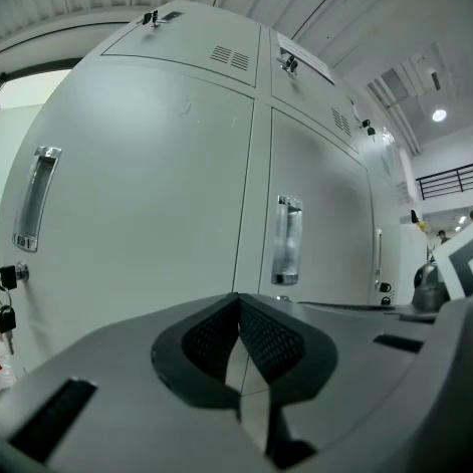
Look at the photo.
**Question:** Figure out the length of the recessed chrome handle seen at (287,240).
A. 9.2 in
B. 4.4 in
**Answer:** B. 4.4 in

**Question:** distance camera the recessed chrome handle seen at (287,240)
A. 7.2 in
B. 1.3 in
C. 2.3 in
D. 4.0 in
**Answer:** A. 7.2 in

